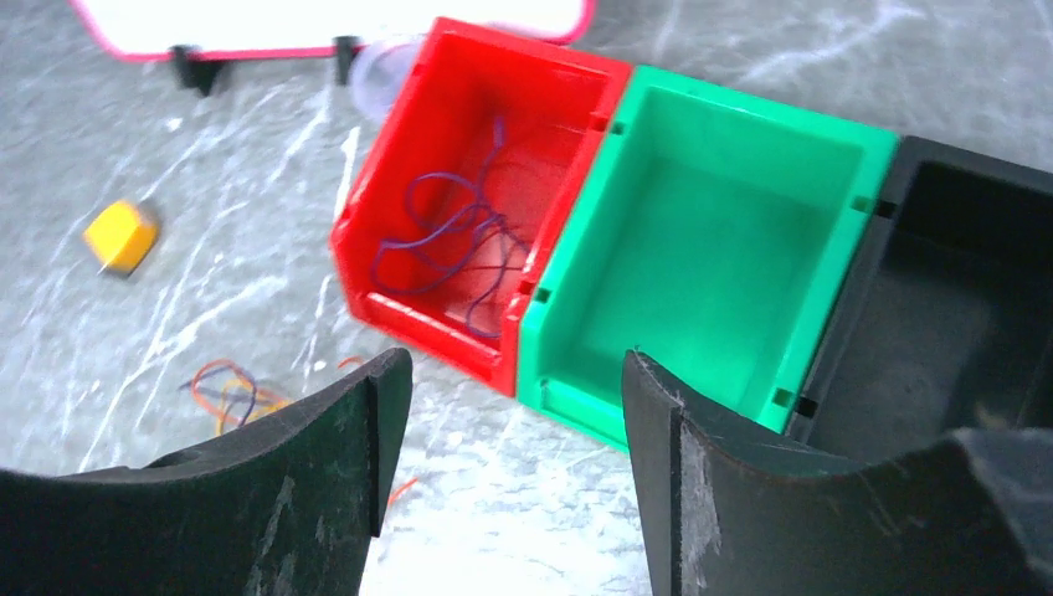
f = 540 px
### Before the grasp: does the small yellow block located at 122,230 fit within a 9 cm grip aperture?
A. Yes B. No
A

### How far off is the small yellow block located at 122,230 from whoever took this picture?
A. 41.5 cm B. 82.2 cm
A

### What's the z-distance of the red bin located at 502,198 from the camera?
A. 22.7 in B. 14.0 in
B

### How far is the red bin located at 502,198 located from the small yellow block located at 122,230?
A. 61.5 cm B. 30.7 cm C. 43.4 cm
B

